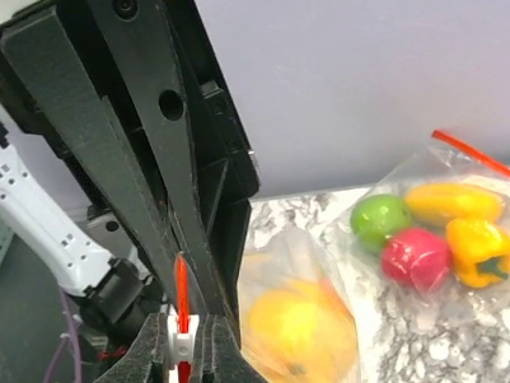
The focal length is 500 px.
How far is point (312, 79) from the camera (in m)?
0.695
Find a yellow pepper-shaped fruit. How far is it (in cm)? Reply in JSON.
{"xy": [483, 251], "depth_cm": 57.6}
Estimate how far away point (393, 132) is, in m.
0.743
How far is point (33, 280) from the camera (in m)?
0.879
